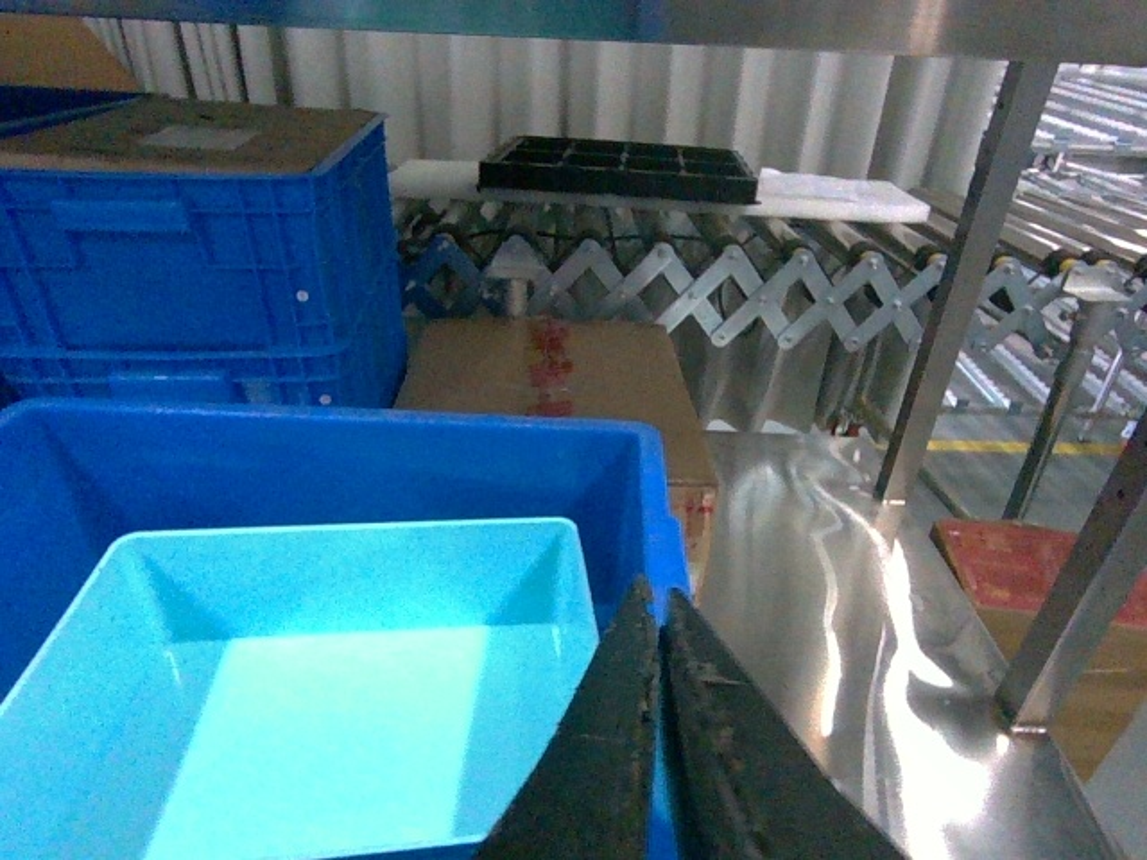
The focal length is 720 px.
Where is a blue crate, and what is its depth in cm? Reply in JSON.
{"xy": [117, 260], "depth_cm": 61.8}
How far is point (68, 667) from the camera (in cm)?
42.7
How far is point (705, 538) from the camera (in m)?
0.842
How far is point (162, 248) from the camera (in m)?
0.615
